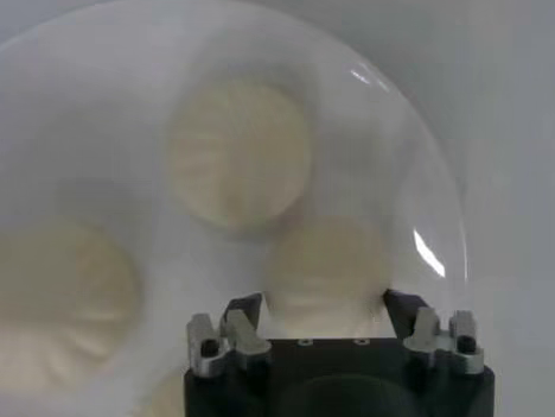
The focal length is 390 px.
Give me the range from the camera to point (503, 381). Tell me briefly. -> 28.3 centimetres, roughly.
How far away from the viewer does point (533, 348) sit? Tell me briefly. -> About 28.9 centimetres from the camera.
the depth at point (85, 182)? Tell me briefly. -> 20.9 centimetres.
